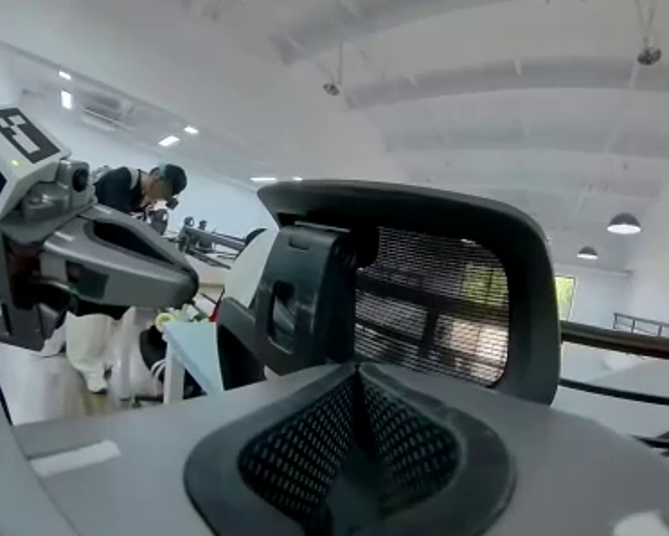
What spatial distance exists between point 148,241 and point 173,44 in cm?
358.1

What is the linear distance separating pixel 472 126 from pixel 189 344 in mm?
4496

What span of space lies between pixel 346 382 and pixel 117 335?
1.835m

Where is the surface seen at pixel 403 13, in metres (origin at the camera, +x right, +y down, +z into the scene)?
(0.675, -2.608, 2.029)

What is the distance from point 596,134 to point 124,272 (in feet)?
16.029

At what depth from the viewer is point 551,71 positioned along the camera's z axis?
213.7cm

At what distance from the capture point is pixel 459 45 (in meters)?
2.304

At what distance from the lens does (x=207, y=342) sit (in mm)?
788

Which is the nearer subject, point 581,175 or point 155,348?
point 155,348

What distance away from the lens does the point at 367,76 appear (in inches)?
123.90

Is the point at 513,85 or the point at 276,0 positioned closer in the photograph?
the point at 276,0

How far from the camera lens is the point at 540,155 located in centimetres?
345.1

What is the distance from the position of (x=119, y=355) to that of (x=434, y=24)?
3917 mm

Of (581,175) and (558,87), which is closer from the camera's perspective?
(558,87)

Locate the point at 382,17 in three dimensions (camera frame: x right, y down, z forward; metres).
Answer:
(0.462, -2.638, 2.134)

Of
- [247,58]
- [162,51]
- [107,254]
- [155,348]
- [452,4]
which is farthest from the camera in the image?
[247,58]

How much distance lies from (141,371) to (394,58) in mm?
3961

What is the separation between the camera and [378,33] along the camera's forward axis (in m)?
2.402

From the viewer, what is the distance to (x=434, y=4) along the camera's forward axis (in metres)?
1.815

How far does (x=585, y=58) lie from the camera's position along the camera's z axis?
171.8 cm

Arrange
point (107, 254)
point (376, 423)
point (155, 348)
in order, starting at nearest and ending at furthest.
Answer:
point (376, 423), point (107, 254), point (155, 348)

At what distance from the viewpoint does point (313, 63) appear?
3.059 meters

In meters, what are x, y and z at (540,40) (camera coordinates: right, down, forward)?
(2.175, -2.382, 1.809)
